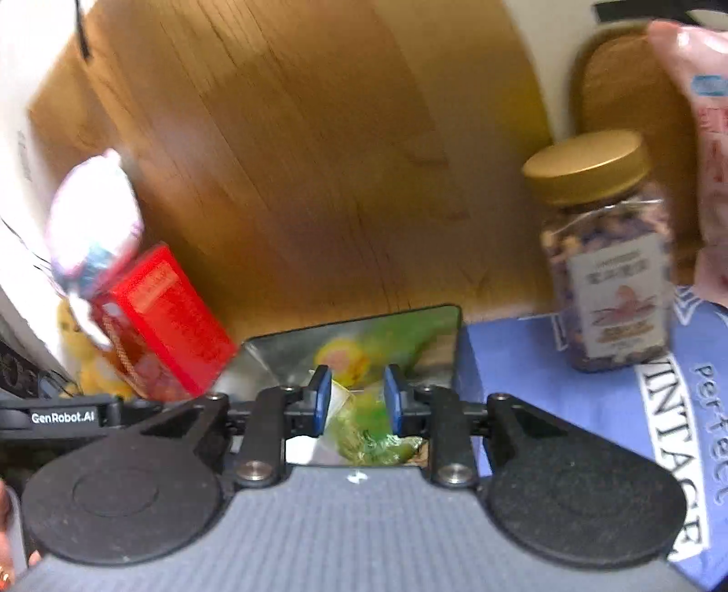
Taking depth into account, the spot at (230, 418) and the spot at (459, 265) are 272mm apart.
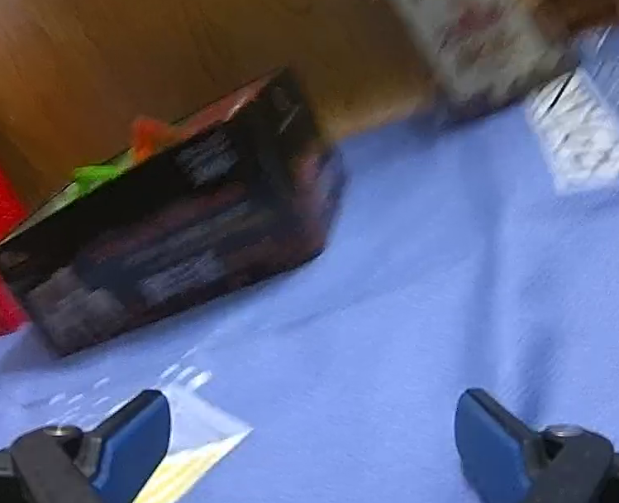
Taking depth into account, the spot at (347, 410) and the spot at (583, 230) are 101mm apart.
